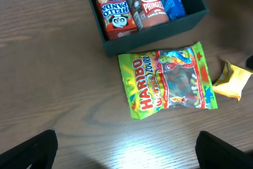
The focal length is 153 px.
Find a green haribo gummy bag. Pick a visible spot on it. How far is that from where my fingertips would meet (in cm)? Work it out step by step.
Where the fingertips would meet: pixel (123, 138), depth: about 9.5 cm
Green haribo gummy bag: pixel (168, 80), depth: about 30.0 cm
Forward = object depth - fingertip depth = 30.0 - 9.5 = 20.5 cm
Right of the fingertips: about 8.6 cm
Down from the fingertips: about -4.3 cm
Straight-line distance = sqrt(forward^2 + right^2 + down^2) = sqrt(20.5^2 + 8.6^2 + (-4.3)^2) = 22.6 cm
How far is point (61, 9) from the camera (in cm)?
35.8
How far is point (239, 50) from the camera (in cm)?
34.0
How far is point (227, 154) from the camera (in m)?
0.066
